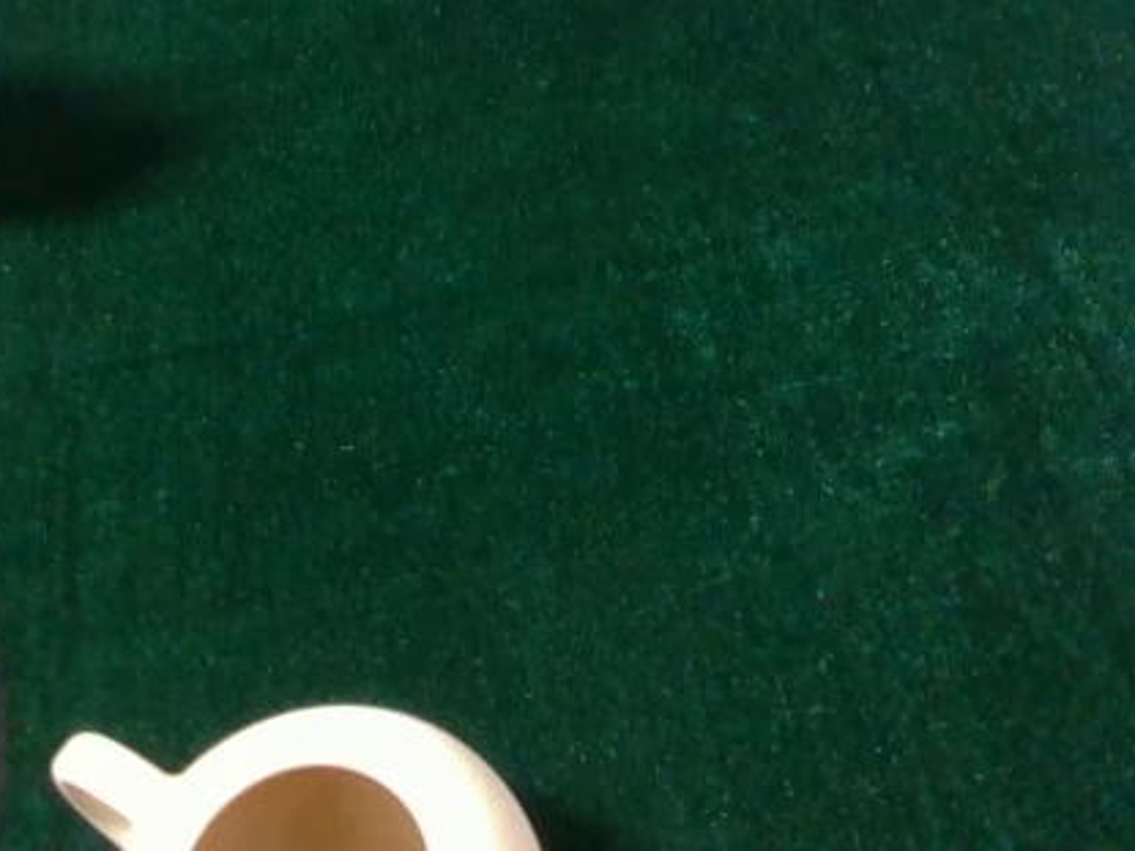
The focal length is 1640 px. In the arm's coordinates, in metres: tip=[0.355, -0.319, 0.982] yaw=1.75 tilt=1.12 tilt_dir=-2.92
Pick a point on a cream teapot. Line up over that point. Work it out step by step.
Cream teapot: pixel (304, 800)
Spot straight below the gripper: below the picture
Error right in the picture ≈ -0.077 m
Error up in the picture ≈ 0.075 m
Picture right, in the arm's axes = (cos(yaw), sin(yaw)) = (cos(1.75), sin(1.75)) = (-0.178, 0.984)
Picture up, in the arm's axes = (-sin(yaw), cos(yaw)) = (-0.984, -0.178)
Move = error right · picture right + error up · picture up = -0.077 · (-0.178, 0.984) + 0.075 · (-0.984, -0.178) = (-0.060, -0.089) m
Goal = tip + move = (0.355, -0.319) + (-0.060, -0.089) = (0.295, -0.408) m
Length of the move = √((-0.060)² + (-0.089)²) = 0.107 m
Lined up before the move (within 0.02 m)? 0.107 ≥ 0.02, so no
